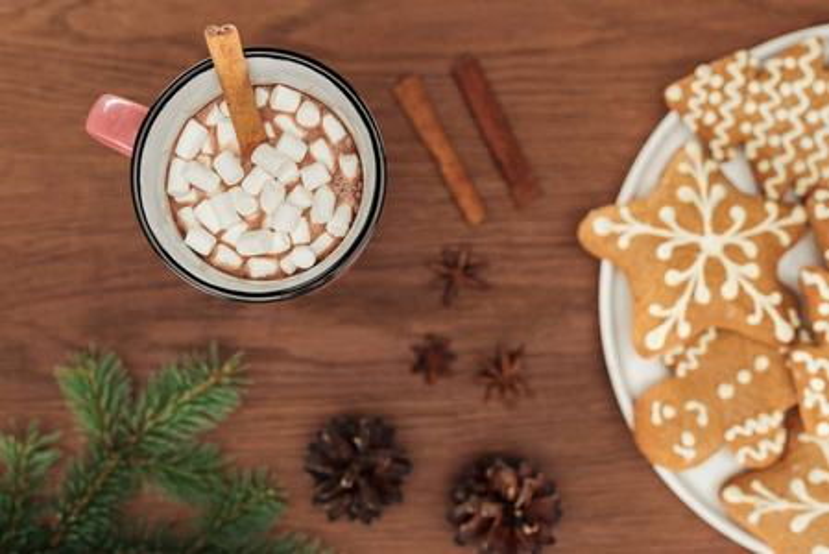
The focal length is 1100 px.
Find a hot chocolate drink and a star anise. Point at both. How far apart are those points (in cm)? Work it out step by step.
Hot chocolate drink: at (264, 187), depth ≈ 39.6 cm
Star anise: at (456, 272), depth ≈ 45.4 cm
Gap in the image plane ≈ 7.8 cm
Depth gap = 45.4 − 39.6 = 5.8 cm
Distance = √(gap in the image plane² + depth gap²) = √(7.8² + 5.8²) = 9.7 cm
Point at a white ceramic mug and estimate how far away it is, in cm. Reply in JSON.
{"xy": [161, 141], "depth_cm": 40.2}
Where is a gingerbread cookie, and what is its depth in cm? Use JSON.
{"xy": [698, 255], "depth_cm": 44.7}
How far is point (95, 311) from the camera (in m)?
0.462
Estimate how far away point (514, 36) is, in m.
0.458
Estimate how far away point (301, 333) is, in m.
0.461
